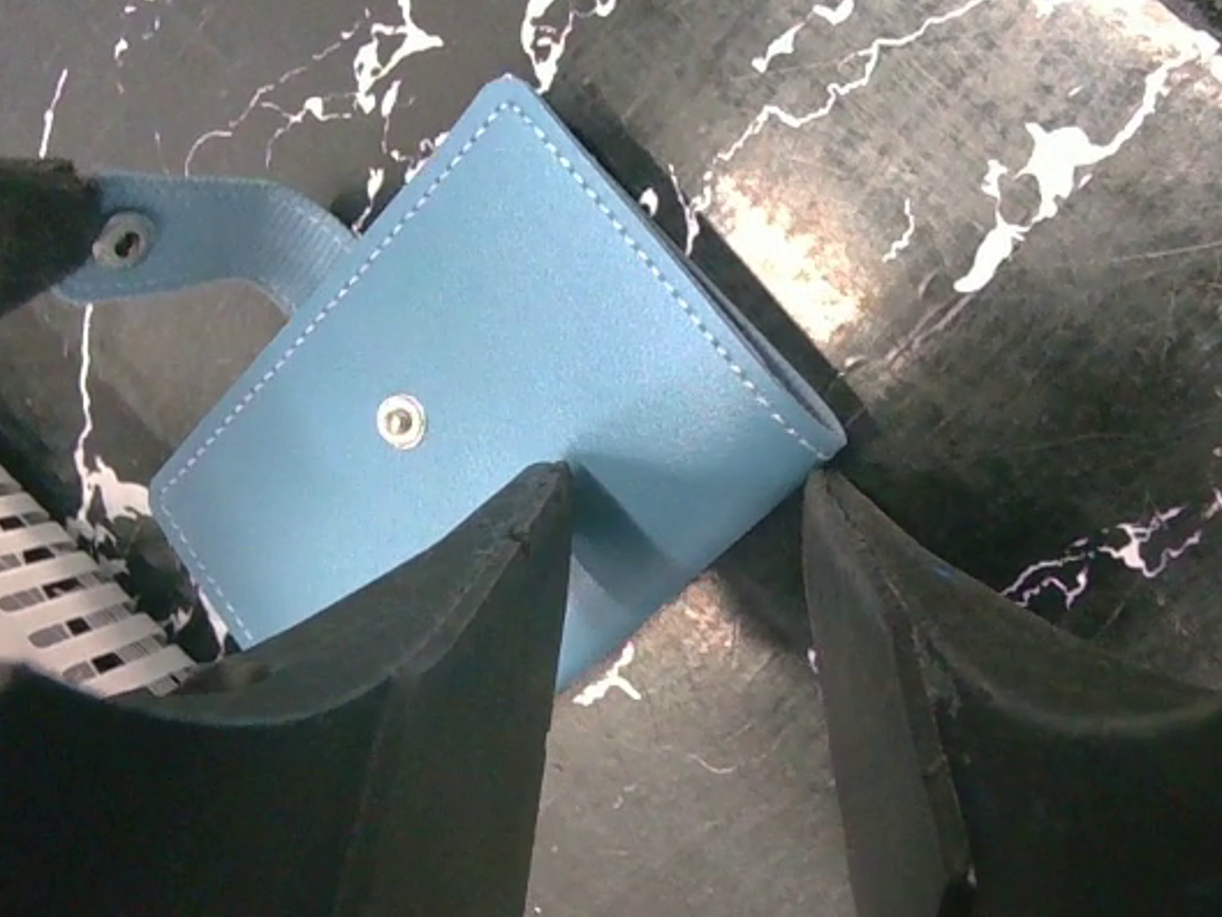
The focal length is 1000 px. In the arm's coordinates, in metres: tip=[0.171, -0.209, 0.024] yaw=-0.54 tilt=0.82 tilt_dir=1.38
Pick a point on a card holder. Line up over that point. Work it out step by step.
Card holder: at (510, 336)
Spot straight below the gripper: (683, 489)
Gap right in the picture ~ -0.025 m
Gap up in the picture ~ 0.022 m
Picture right, in the arm's axes = (cos(yaw), sin(yaw)) = (cos(-0.54), sin(-0.54)) = (0.858, -0.514)
Picture up, in the arm's axes = (-sin(yaw), cos(yaw)) = (0.514, 0.858)
Move = gap right * picture right + gap up * picture up = -0.025 * (0.858, -0.514) + 0.022 * (0.514, 0.858) = (-0.010, 0.032) m
Target = tip + move = (0.171, -0.209) + (-0.010, 0.032) = (0.161, -0.177) m
Distance to move = sqrt((-0.010)**2 + 0.032**2) = 0.034 m
Lined up already (within 0.02 m)? 0.034 >= 0.02, so no
